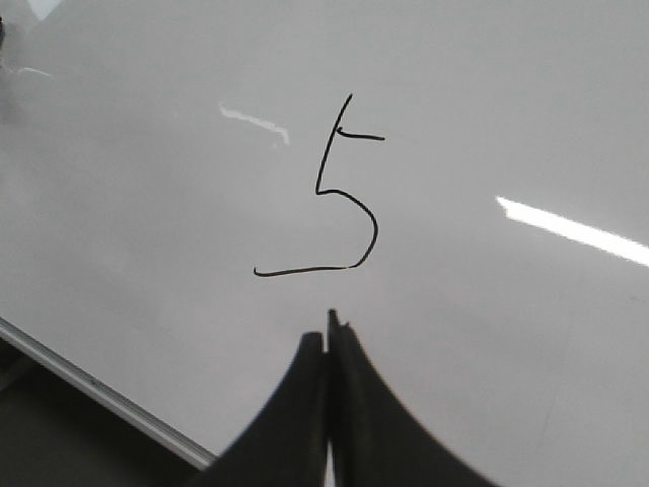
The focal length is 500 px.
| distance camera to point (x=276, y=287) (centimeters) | 40 |
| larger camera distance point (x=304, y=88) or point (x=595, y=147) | point (x=304, y=88) |
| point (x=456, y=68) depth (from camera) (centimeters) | 36 |
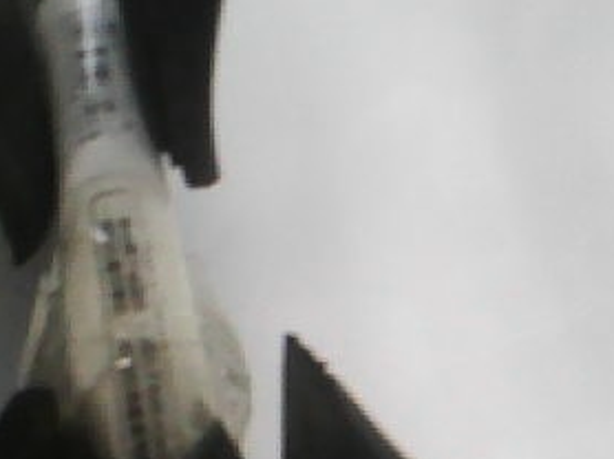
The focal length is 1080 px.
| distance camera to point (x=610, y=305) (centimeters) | 33 |
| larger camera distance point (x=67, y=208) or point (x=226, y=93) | point (x=226, y=93) |
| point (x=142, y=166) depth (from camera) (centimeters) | 13 |
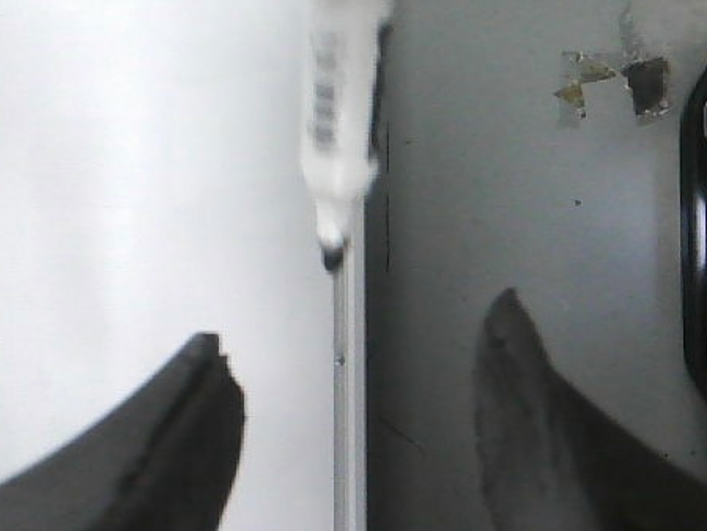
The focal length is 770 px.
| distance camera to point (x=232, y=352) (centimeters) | 32 |
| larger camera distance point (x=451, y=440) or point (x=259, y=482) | point (x=451, y=440) |
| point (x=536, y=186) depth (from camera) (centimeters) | 97 |
